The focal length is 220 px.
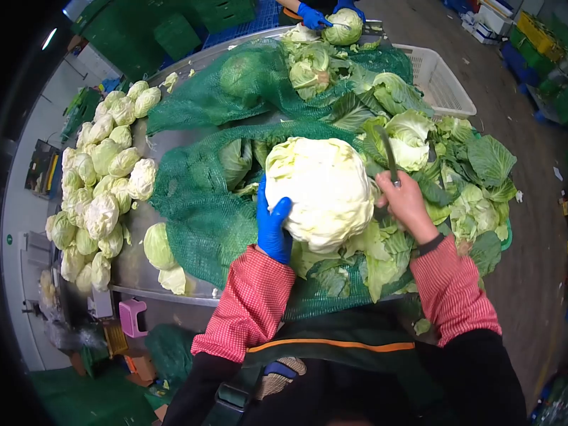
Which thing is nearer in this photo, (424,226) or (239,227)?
(424,226)

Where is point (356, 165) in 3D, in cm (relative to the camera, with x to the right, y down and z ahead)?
(10.0, -6.9, 28.9)

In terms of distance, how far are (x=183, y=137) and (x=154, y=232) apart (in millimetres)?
388

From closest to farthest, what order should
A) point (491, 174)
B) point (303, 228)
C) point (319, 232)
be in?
point (319, 232) < point (303, 228) < point (491, 174)

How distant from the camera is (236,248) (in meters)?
0.460

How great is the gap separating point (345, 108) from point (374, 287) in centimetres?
47.0

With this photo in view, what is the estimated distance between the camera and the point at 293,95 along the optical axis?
22.47 inches

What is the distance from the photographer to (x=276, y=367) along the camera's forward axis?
0.661 feet

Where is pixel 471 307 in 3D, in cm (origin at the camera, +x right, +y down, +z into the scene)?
(27.4, 14.3, 21.0)

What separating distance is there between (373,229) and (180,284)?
56.6 centimetres

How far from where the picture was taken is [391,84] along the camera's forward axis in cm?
44.7

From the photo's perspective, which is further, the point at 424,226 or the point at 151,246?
the point at 151,246

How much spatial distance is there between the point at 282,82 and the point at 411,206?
505mm

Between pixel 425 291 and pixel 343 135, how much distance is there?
410 mm

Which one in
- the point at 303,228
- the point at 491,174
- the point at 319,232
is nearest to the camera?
the point at 319,232

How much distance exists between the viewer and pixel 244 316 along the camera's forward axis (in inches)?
11.80

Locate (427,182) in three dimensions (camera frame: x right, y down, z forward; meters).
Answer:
(0.274, -0.064, 0.351)

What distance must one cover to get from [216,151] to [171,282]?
0.424 metres

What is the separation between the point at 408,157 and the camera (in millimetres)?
450

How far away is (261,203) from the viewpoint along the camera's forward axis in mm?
354

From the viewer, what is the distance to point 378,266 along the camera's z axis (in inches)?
16.81

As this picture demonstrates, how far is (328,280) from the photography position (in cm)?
47.5

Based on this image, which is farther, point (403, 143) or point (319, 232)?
point (403, 143)
